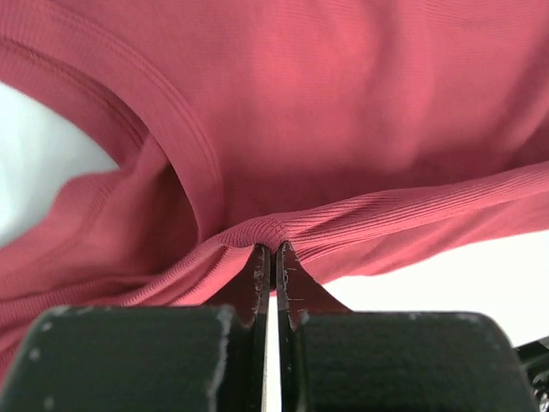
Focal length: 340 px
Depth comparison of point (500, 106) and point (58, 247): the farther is point (500, 106).
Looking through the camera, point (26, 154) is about 14.9 cm away.
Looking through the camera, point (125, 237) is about 16.8 cm away.
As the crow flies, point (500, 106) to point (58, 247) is 26.3 cm.
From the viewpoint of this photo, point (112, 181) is 15.7 cm away.
